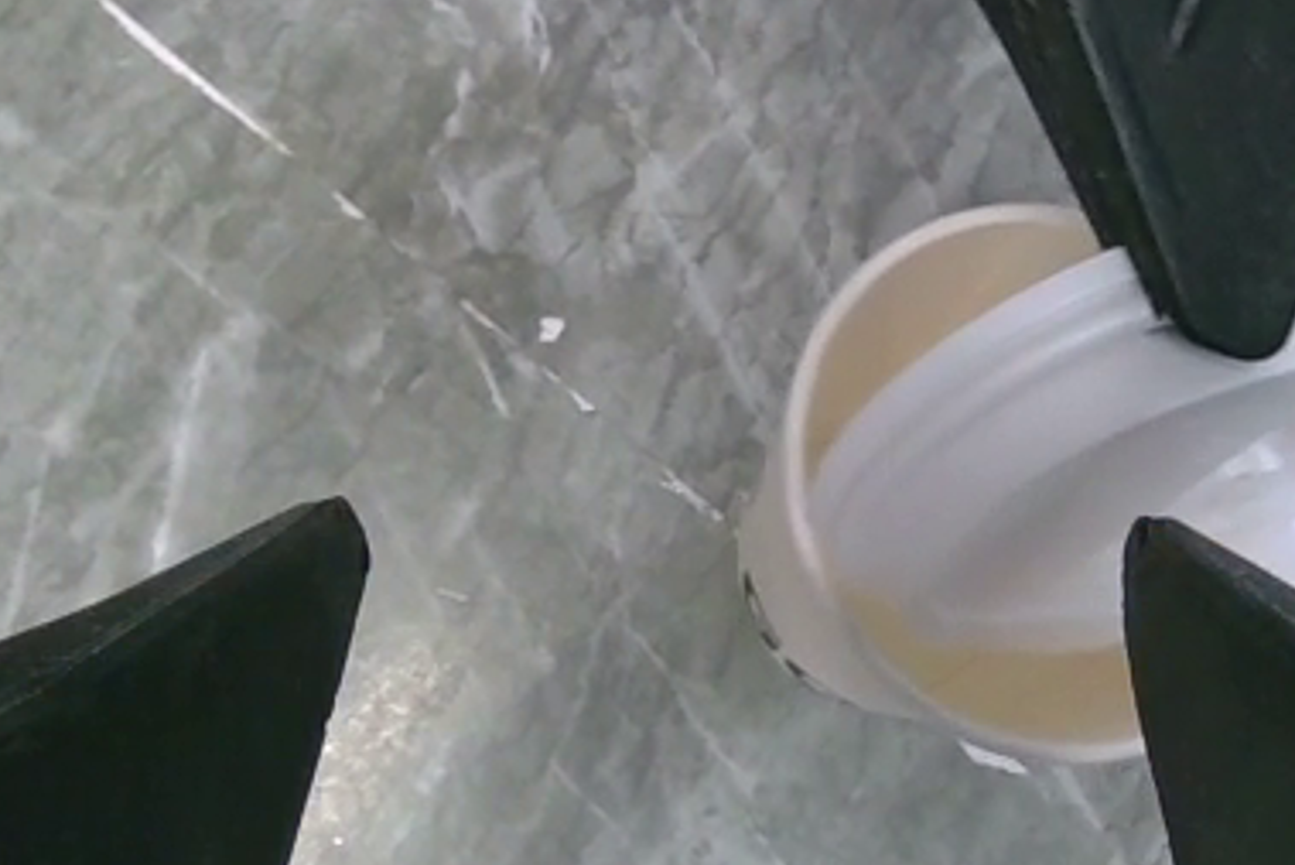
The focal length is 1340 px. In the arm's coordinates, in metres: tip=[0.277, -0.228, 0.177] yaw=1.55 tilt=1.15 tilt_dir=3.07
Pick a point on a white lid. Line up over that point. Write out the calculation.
White lid: pixel (985, 487)
Going straight down, the gripper lands at: (681, 645)
Offset right in the picture ≈ 0.030 m
Offset up in the picture ≈ 0.009 m
Picture right, in the arm's axes = (cos(yaw), sin(yaw)) = (cos(1.55), sin(1.55)) = (0.021, 1.000)
Picture up, in the arm's axes = (-sin(yaw), cos(yaw)) = (-1.000, 0.021)
Move = offset right × picture right + offset up × picture up = 0.030 × (0.021, 1.000) + 0.009 × (-1.000, 0.021) = (-0.008, 0.030) m
Goal = tip + move = (0.277, -0.228) + (-0.008, 0.030) = (0.269, -0.198) m
Distance to move = √((-0.008)² + 0.030²) = 0.031 m
Lined up before the move (within 0.02 m)? 0.031 ≥ 0.02, so no
